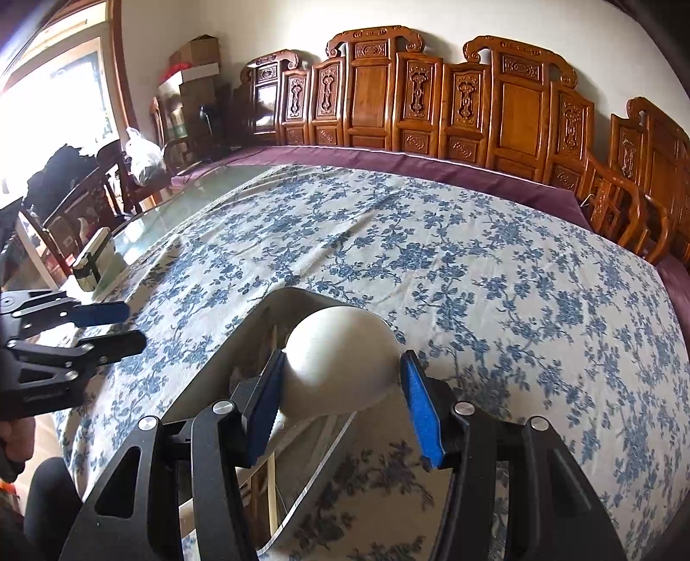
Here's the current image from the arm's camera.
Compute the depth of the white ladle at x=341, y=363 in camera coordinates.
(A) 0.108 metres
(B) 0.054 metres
(A)
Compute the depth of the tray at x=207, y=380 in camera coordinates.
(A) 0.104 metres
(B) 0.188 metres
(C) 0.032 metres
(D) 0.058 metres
(B)
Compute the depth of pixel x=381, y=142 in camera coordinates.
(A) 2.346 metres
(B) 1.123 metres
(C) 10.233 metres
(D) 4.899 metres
(B)
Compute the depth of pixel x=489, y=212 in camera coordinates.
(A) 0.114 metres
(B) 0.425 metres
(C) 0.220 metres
(B)
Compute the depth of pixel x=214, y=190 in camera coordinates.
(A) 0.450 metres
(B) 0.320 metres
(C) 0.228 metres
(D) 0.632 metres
(D)
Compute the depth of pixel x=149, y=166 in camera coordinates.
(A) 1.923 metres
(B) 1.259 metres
(B)
